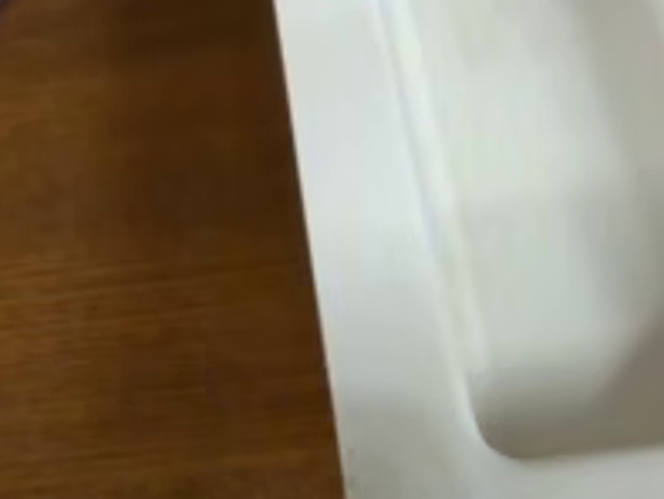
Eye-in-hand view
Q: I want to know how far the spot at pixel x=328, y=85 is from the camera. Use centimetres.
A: 18.0 cm.
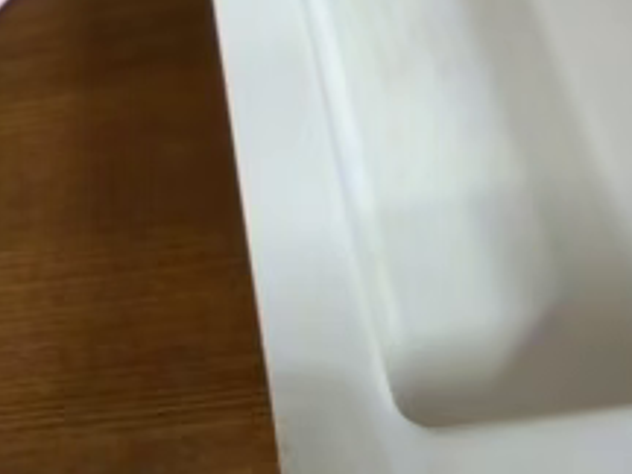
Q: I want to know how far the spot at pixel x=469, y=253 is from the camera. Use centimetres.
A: 21.6 cm.
